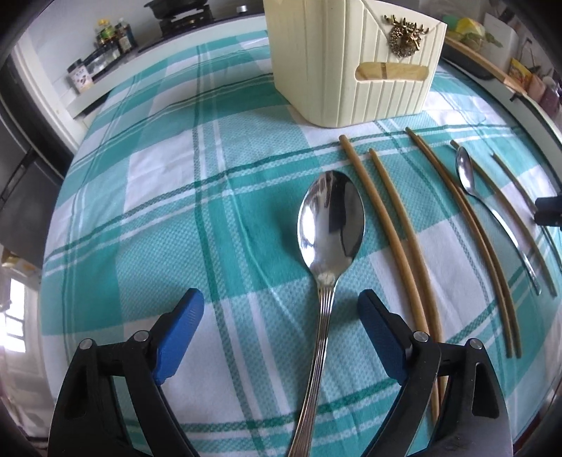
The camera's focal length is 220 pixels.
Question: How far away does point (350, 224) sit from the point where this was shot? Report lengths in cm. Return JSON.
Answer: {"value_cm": 12.7}

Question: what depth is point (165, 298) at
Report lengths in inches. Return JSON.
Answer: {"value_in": 4.9}

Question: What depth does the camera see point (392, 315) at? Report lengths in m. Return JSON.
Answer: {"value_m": 0.083}

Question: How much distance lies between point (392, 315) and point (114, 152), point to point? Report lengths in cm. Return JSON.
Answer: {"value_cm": 32.7}

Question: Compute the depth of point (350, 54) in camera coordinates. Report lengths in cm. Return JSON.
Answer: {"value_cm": 11.2}

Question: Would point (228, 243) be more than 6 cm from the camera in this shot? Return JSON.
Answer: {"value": true}

